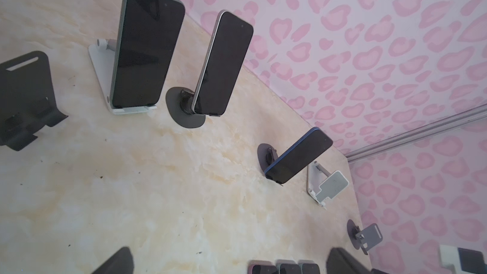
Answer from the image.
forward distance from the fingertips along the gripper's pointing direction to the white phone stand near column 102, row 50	272 mm
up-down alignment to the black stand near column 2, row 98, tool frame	up 44 mm
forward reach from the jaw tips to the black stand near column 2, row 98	107 mm
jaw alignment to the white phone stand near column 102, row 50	left 188 mm, up 69 mm
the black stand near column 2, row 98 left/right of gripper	left
